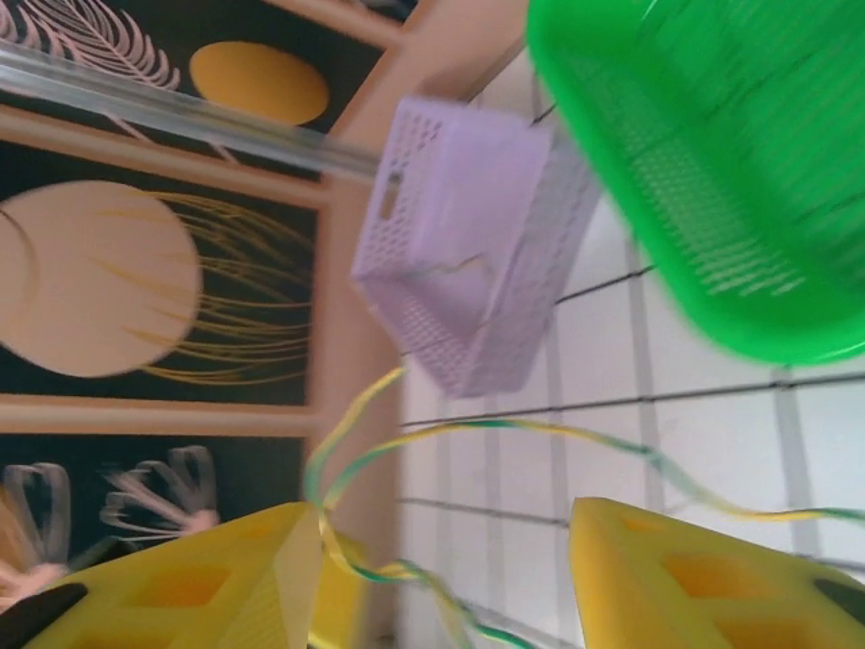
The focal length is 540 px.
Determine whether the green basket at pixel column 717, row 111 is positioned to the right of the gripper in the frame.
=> Yes
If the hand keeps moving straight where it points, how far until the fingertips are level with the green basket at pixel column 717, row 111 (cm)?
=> Approximately 33.8cm
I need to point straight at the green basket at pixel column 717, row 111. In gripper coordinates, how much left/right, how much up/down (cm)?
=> Right 19.9cm, then up 4.4cm
